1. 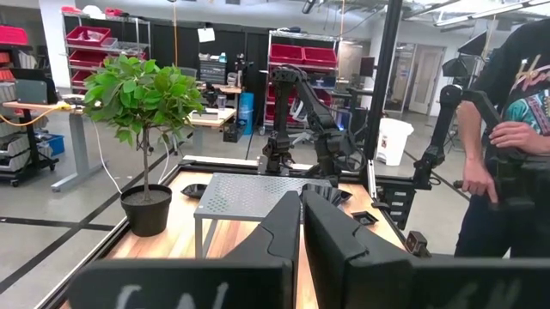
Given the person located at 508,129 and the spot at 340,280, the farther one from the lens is the person located at 508,129.
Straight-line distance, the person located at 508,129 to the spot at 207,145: 2.97 m.
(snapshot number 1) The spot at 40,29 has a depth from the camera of 4.22 m.
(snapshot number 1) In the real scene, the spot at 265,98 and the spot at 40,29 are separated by 3.58 m, point to point.
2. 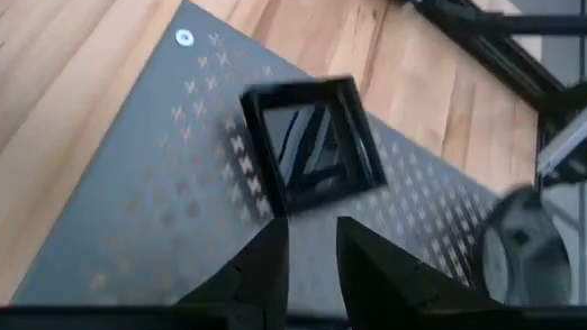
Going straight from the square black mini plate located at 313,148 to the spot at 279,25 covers 0.26 m.
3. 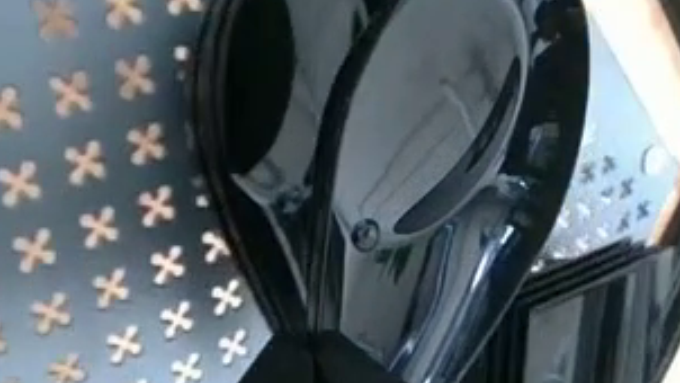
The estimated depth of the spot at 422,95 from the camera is 0.13 m.
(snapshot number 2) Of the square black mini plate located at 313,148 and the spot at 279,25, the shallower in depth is the square black mini plate located at 313,148.
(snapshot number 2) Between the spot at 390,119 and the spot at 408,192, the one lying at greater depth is the spot at 390,119.
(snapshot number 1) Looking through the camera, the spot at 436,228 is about 2.50 m away.
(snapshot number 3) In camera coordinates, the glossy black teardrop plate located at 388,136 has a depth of 0.13 m.
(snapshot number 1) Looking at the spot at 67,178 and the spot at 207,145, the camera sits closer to the spot at 67,178.
